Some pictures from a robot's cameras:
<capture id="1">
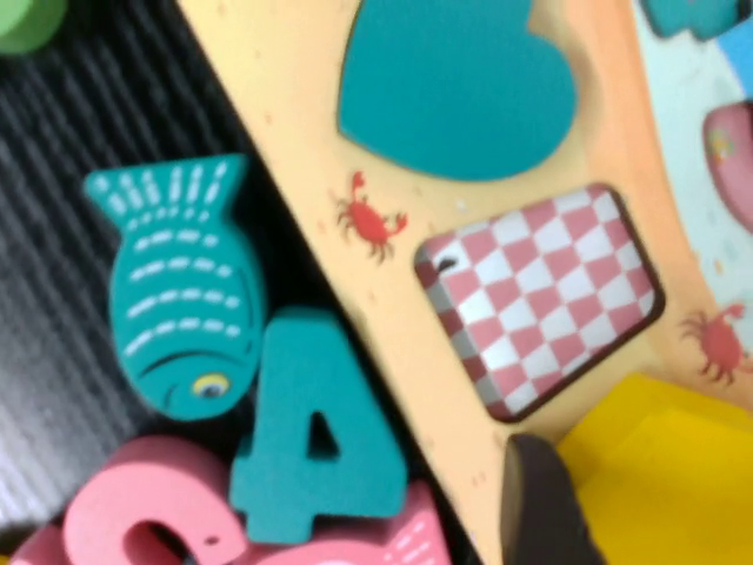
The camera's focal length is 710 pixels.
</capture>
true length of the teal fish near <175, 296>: 39 mm.
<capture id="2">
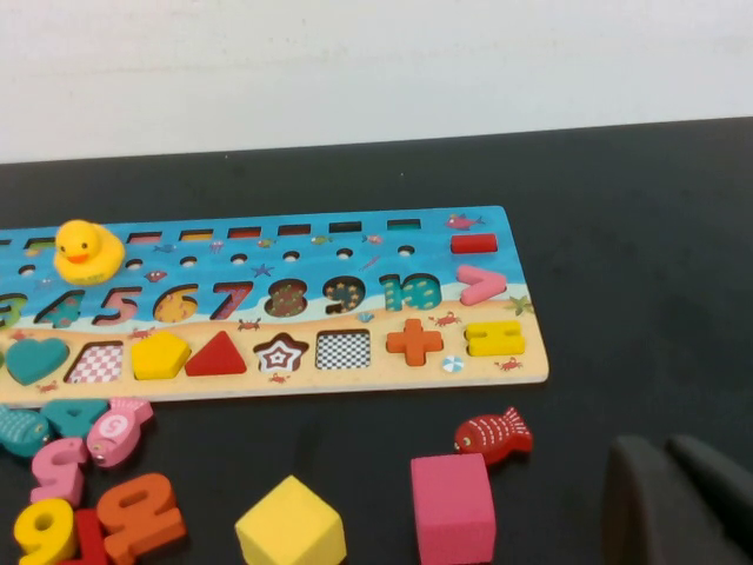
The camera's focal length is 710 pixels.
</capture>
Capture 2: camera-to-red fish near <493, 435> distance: 389 mm.
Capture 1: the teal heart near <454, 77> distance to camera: 105 mm.
